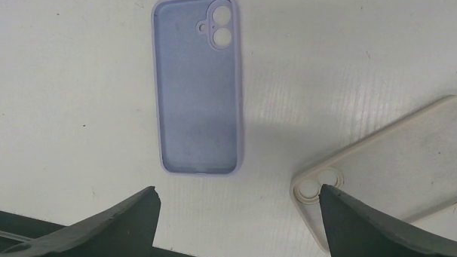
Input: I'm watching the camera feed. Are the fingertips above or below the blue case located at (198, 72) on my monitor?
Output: below
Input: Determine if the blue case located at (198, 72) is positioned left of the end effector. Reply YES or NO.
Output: YES
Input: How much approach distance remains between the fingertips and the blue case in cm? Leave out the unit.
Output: 13.7
